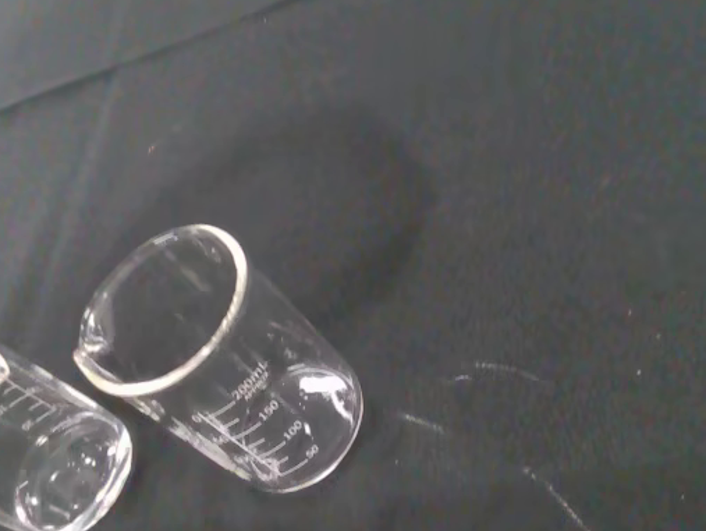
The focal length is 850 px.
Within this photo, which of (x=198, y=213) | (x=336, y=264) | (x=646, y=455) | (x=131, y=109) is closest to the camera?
(x=646, y=455)

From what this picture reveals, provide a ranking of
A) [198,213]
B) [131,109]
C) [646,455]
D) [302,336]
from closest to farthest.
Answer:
1. [646,455]
2. [302,336]
3. [198,213]
4. [131,109]

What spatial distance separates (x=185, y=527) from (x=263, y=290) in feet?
0.40

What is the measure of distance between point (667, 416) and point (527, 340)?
0.06 m

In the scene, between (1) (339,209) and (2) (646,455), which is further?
(1) (339,209)

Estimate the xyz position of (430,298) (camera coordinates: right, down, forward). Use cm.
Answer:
(3.3, 1.4, 36.1)

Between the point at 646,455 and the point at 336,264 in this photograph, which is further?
the point at 336,264

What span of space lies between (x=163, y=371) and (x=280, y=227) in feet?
0.42

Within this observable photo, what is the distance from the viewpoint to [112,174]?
1.738 ft

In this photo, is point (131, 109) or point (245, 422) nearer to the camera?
point (245, 422)

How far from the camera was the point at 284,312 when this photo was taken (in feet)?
1.01

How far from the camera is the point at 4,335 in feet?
1.60

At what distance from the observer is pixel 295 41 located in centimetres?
52.0

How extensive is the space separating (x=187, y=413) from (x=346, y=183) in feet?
0.58

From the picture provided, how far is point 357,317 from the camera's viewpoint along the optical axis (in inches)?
14.75

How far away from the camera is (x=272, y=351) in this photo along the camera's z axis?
0.29m

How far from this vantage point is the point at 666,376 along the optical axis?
29.5 centimetres

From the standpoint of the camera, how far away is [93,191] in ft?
1.73

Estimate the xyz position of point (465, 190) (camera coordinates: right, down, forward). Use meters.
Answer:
(0.052, -0.034, 0.388)

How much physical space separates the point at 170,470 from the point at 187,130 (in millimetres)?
226

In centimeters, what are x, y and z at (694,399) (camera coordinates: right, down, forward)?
(11.5, 4.5, 28.6)

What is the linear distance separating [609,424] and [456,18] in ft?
0.83

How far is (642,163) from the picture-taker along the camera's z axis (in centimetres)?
35.1
